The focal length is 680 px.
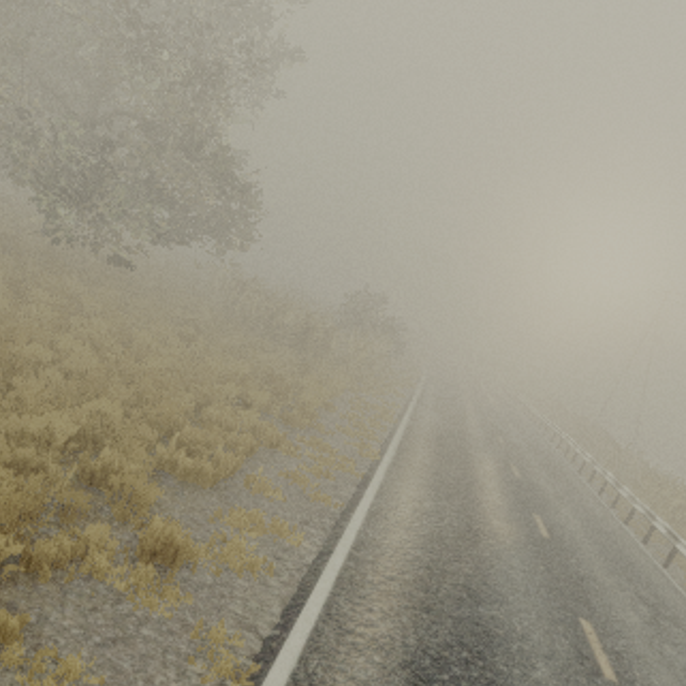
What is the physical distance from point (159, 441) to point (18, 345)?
268 centimetres

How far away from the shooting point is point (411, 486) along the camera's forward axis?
13.2 meters

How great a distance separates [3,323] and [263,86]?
19.5 meters

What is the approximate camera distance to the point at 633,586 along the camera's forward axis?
12583mm

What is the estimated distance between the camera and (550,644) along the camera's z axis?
794cm

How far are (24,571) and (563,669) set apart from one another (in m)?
5.84

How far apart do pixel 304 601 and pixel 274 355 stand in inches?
585

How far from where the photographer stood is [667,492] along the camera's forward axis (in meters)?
22.8

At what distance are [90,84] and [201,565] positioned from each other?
22317 mm

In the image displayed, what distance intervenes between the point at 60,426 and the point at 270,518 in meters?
2.88

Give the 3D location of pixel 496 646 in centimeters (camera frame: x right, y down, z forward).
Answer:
(176, 348, 728)

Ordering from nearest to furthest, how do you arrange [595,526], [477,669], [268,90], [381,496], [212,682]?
[212,682], [477,669], [381,496], [595,526], [268,90]

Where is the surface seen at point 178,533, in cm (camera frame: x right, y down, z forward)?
(-167, 197, 677)

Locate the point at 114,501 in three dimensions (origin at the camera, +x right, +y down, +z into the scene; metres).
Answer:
(-2.59, 1.84, 7.64)

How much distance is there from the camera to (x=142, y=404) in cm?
1117

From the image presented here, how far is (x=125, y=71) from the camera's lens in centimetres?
2110

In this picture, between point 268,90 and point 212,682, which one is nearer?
point 212,682

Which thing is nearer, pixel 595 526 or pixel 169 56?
pixel 595 526

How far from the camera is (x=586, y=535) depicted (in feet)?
50.3

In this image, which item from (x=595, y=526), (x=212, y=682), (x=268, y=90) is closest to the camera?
(x=212, y=682)

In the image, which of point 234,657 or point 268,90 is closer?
point 234,657

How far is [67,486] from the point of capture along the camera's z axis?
7.48 metres

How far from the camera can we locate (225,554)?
718cm
